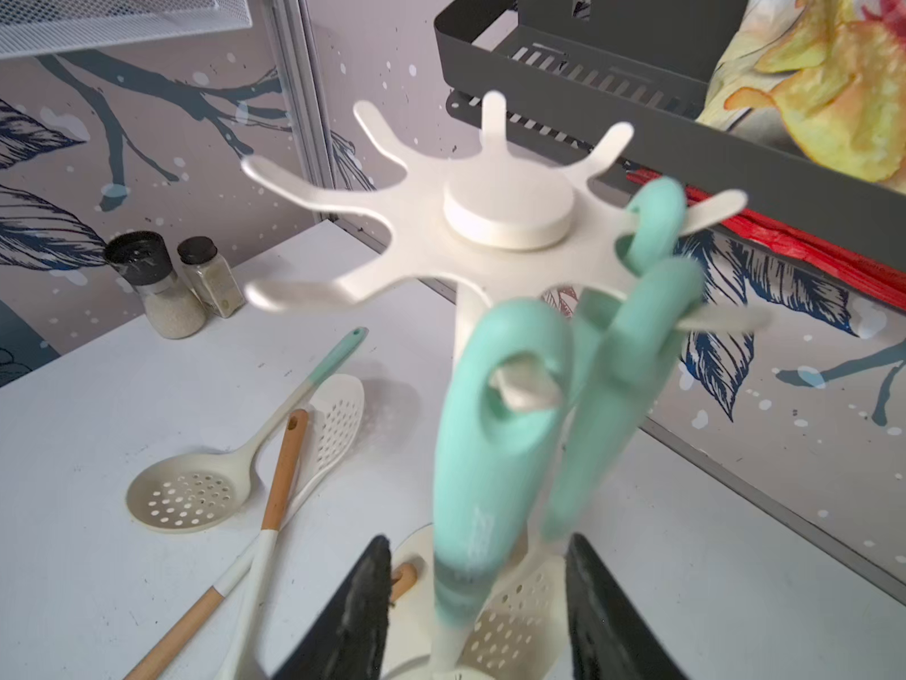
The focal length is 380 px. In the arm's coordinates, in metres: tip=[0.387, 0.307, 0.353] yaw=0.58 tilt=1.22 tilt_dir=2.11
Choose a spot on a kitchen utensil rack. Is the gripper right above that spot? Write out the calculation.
Kitchen utensil rack: pixel (621, 62)
Going straight down, the gripper lands at: (476, 553)
Gap right in the picture ≈ 0.115 m
Gap up in the picture ≈ 0.342 m
Picture right, in the arm's axes = (cos(yaw), sin(yaw)) = (cos(0.58), sin(0.58)) = (0.836, 0.548)
Picture up, in the arm's axes = (-sin(yaw), cos(yaw)) = (-0.548, 0.836)
Move = gap right × picture right + gap up × picture up = 0.115 × (0.836, 0.548) + 0.342 × (-0.548, 0.836) = (-0.091, 0.349) m
New position = tip + move = (0.387, 0.307) + (-0.091, 0.349) = (0.296, 0.656) m
Length of the move = √((-0.091)² + 0.349²) = 0.361 m
Lined up (within 0.02 m)? 0.361 ≥ 0.02, so no
